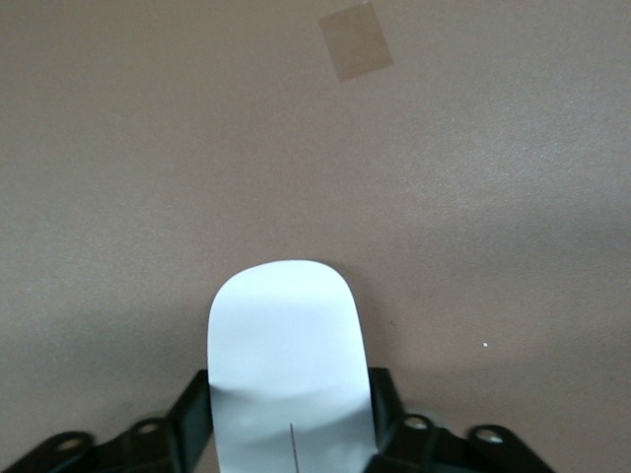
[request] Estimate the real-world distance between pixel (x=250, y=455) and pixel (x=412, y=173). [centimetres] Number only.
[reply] 11.9
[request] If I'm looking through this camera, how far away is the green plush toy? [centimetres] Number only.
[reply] not in view
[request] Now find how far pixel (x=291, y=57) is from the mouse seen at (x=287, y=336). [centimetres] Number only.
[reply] 10.9
